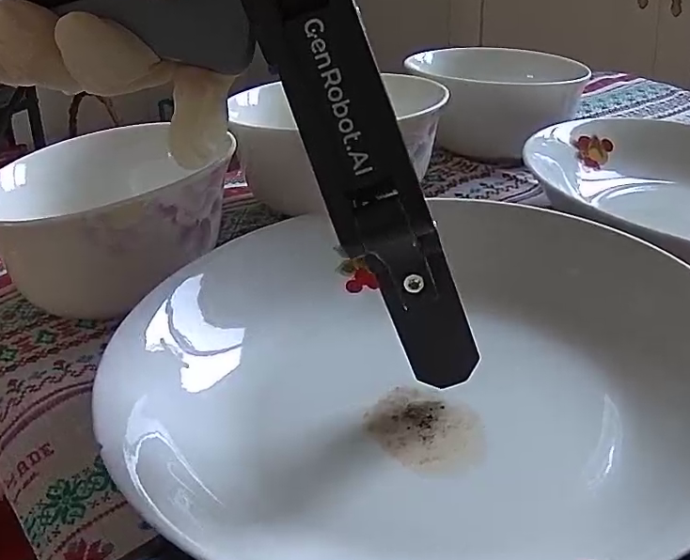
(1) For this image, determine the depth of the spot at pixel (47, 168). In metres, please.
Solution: approx. 0.300 metres
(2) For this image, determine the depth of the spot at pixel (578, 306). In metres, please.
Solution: approx. 0.219 metres
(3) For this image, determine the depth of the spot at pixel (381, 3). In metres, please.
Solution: approx. 1.485 metres
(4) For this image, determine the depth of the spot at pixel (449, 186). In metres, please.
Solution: approx. 0.366 metres
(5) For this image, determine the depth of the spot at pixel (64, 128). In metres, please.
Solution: approx. 1.644 metres
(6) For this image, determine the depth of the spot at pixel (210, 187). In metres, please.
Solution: approx. 0.257 metres
